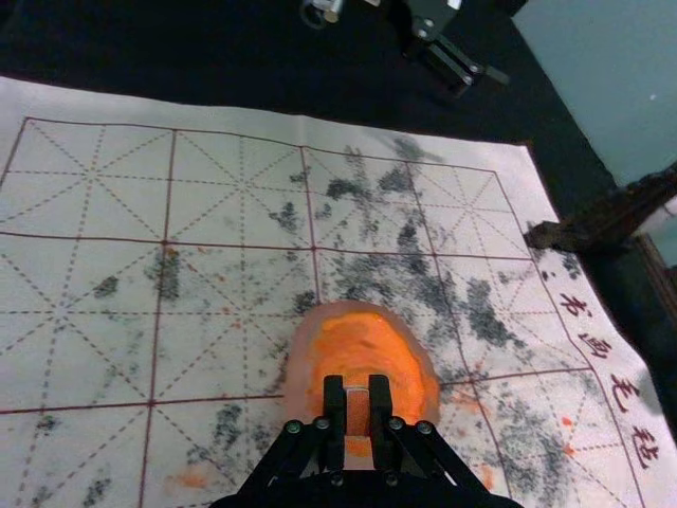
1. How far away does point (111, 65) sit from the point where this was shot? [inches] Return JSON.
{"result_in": 13.1}
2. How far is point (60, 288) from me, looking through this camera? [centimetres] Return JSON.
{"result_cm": 23.3}
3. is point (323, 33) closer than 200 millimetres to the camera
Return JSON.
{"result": false}
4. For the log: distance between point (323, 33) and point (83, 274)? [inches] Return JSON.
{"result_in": 13.7}
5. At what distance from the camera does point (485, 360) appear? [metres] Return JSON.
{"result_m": 0.289}
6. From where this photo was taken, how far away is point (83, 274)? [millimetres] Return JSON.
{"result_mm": 240}
